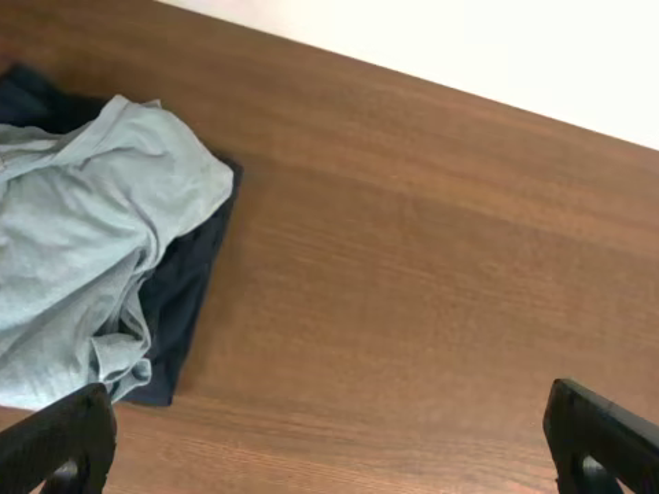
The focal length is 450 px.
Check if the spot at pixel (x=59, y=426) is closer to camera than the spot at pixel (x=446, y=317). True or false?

True

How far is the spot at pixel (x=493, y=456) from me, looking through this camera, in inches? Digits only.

16.8

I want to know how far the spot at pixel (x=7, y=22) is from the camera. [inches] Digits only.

18.0

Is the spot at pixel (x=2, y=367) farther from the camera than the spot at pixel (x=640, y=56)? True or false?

False

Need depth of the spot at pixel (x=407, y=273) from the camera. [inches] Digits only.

18.1

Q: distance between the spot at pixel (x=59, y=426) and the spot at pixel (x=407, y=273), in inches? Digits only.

15.9

